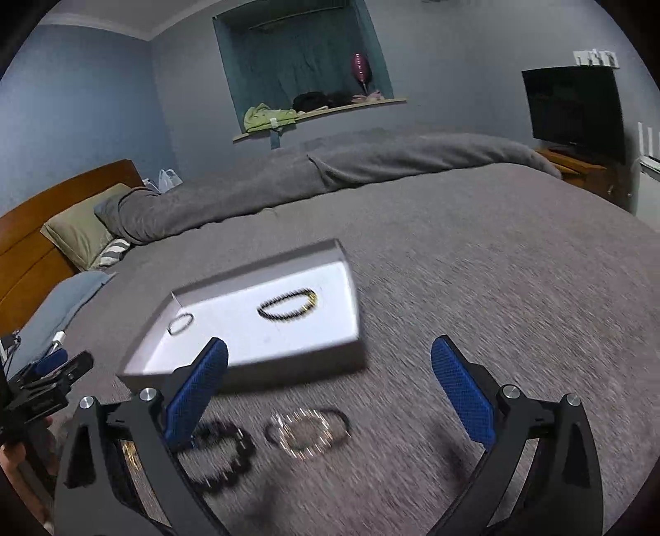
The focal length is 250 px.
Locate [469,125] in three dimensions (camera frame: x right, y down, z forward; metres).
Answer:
(1.381, -1.412, 1.875)

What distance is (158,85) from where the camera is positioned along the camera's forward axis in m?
1.637

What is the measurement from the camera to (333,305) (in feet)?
0.902

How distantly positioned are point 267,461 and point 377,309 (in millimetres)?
176

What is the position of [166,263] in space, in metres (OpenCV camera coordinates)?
(-0.445, -0.020, 0.605)

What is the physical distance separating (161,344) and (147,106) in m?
2.544

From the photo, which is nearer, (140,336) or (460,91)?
(140,336)

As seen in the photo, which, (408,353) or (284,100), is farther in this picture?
(284,100)

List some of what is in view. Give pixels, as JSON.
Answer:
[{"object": "black chunky-bead bracelet", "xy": [225, 456]}, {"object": "clear-bead bracelet", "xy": [307, 431]}]

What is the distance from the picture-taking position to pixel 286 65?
6.921 ft

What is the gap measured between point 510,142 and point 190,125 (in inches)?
100.24

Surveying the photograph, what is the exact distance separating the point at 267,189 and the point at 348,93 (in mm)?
2293

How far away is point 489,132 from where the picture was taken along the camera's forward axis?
1648 millimetres

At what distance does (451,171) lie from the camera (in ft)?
2.069

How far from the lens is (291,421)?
16.5cm

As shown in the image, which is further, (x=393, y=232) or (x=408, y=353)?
(x=393, y=232)

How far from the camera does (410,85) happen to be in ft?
5.760

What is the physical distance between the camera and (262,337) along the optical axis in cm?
26.4
